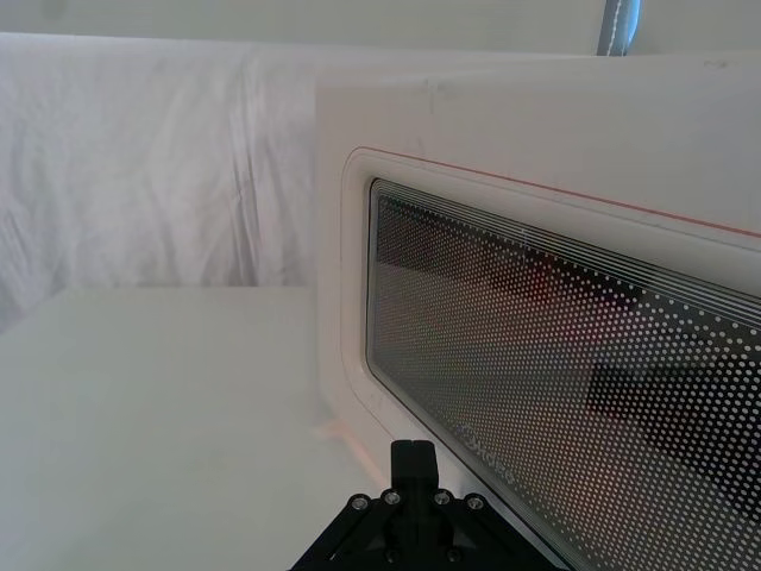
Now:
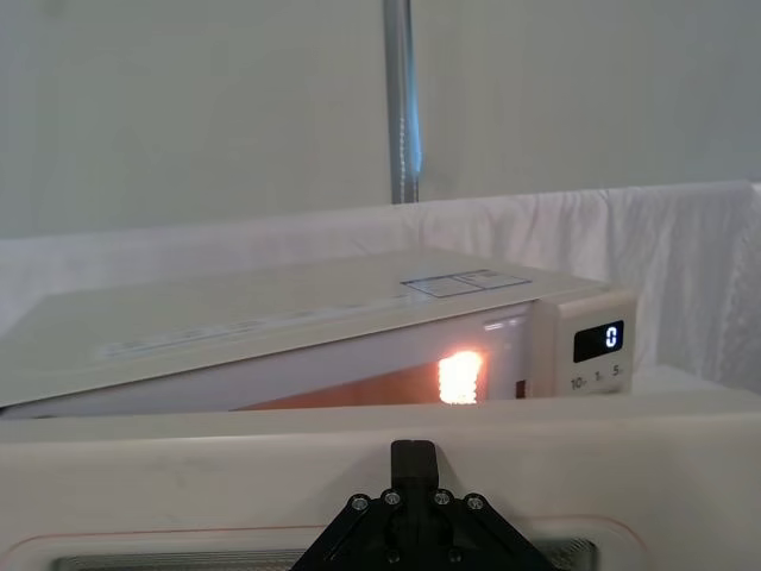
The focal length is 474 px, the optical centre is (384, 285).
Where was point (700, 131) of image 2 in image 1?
out of view
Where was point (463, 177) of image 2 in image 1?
[676, 51]
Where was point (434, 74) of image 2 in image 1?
out of view
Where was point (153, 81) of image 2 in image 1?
out of view
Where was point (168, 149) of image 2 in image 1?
out of view
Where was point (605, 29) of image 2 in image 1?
out of view
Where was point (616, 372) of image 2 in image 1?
out of view
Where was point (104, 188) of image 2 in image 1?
[331, 18]
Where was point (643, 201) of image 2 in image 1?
out of view
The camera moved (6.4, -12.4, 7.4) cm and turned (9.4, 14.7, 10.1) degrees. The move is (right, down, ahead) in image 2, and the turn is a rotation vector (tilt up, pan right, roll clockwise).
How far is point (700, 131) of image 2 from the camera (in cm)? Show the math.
Match in image 1: out of view, so can't triangulate
Estimated depth ≈ 114.4 cm
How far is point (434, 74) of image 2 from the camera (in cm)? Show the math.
Match in image 1: out of view, so can't triangulate
Estimated depth ≈ 84.8 cm
